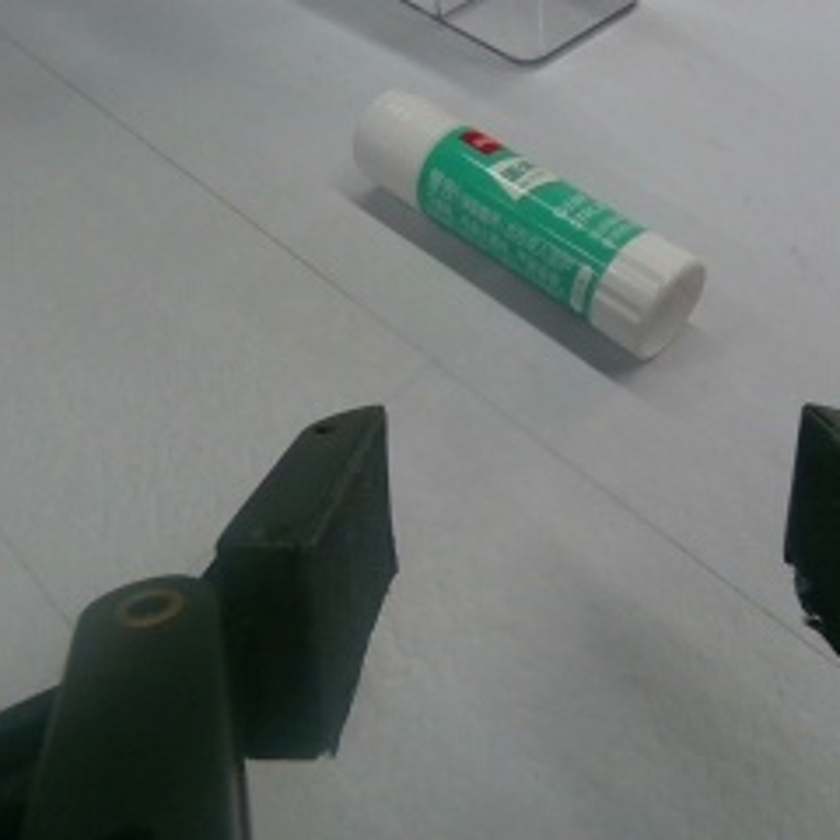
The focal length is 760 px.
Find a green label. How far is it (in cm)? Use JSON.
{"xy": [491, 197], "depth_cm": 17.8}
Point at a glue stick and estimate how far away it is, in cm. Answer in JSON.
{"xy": [614, 271], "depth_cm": 16.5}
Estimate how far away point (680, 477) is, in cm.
16.4
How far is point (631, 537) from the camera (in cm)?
15.7
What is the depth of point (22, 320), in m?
0.192
